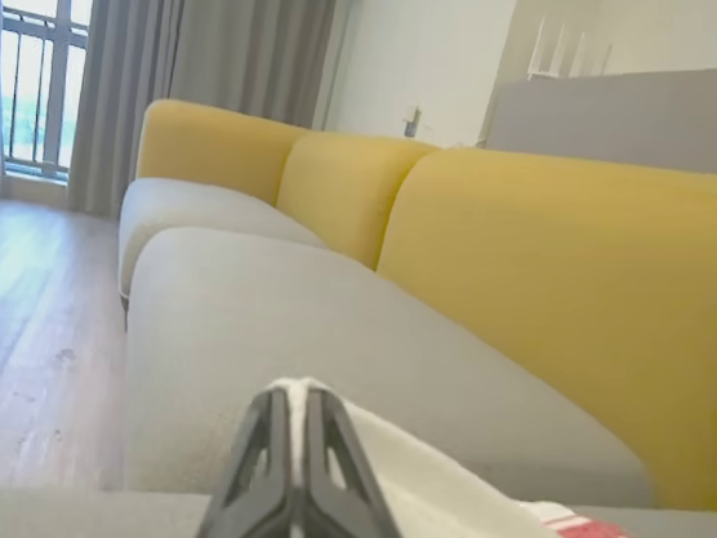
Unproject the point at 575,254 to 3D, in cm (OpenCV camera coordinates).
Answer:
(33.0, -1.8, 101.4)

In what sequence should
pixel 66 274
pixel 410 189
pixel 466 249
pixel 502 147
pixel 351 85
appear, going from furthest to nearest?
pixel 351 85
pixel 66 274
pixel 502 147
pixel 410 189
pixel 466 249

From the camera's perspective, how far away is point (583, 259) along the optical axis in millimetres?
995

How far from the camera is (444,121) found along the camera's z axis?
2199mm

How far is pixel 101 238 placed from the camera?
283.7 cm

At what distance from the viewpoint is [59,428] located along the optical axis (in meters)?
1.112

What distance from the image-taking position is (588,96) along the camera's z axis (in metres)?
1.583

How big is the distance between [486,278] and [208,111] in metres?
1.875

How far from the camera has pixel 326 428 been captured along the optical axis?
3.58 inches

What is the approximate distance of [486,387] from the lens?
0.775 metres

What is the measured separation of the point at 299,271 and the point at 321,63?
9.017 ft

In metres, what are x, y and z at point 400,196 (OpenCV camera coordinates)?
(0.103, -0.179, 1.664)

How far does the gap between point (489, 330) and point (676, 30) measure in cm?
106.3

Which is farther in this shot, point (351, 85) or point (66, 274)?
point (351, 85)

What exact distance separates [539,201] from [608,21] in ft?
3.614

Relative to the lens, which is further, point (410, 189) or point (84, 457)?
point (410, 189)

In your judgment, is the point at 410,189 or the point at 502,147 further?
the point at 502,147

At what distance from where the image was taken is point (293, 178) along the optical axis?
257.9 cm

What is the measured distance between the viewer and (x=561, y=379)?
962 millimetres

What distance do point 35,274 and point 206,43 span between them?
1881 millimetres

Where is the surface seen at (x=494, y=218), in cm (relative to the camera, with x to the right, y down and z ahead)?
(25.3, -9.1, 124.6)

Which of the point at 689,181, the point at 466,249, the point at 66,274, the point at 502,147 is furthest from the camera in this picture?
the point at 66,274

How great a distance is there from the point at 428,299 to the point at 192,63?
8.390 feet
